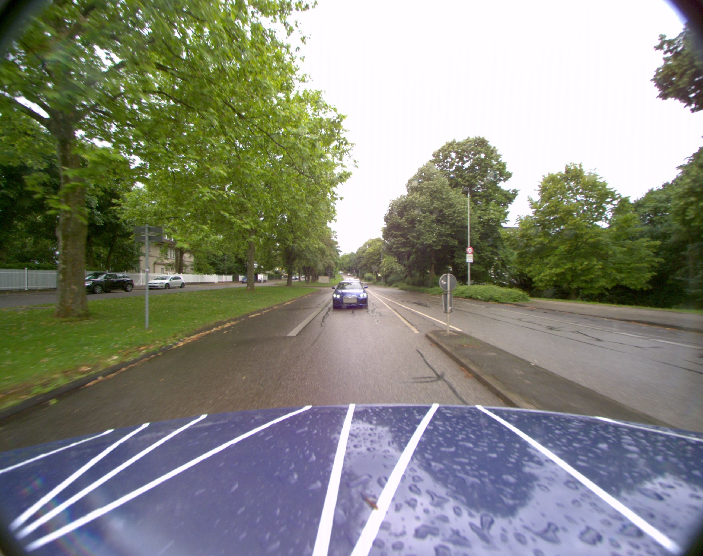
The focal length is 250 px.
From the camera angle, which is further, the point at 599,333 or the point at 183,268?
the point at 183,268

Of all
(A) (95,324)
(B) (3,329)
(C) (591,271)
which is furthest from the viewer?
(C) (591,271)

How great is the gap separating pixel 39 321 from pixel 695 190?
66.5 feet

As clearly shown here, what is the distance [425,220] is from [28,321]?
79.1ft

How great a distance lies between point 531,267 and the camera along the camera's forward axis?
2167 cm

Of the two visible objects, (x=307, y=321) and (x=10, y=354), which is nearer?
(x=10, y=354)

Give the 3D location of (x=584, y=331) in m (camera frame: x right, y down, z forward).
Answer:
(7.68, 1.66, 8.18)

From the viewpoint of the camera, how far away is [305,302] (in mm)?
18041

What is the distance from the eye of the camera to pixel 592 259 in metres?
17.6

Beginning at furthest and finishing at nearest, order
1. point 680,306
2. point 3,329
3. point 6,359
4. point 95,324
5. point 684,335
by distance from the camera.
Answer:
1. point 680,306
2. point 684,335
3. point 95,324
4. point 3,329
5. point 6,359

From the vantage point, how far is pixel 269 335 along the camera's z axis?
7.62 meters

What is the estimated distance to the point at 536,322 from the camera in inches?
383

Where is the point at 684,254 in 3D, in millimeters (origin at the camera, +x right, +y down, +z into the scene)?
(25615, -2038, 19080)

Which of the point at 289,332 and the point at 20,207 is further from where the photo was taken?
the point at 20,207

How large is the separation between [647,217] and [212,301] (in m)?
61.9

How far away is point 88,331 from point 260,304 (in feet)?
28.3

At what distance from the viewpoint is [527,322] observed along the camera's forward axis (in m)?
9.66

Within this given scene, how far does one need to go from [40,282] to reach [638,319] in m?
36.1

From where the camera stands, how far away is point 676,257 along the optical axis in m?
19.3

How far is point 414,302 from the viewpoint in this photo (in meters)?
16.8

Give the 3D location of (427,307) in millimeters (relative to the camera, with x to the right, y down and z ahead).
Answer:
(4166, 1523, 13851)

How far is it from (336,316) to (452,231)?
1832cm

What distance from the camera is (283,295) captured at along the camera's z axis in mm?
20883
